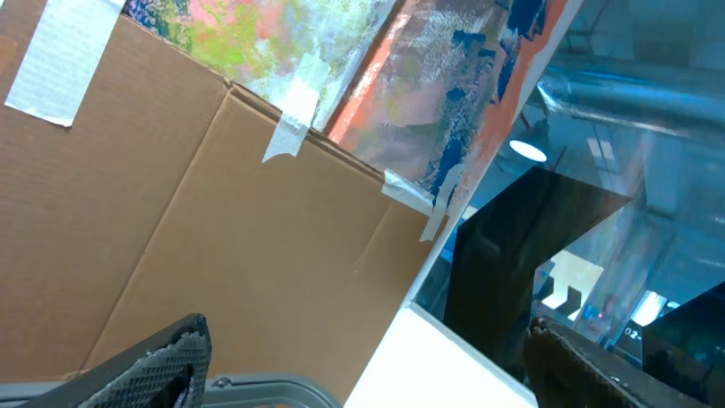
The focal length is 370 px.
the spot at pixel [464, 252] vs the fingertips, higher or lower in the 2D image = Higher
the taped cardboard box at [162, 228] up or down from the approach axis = Down
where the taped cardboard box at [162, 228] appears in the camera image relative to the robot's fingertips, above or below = Above
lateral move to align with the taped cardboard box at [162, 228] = Left 25.4cm
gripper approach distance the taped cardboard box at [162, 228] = 32.7cm
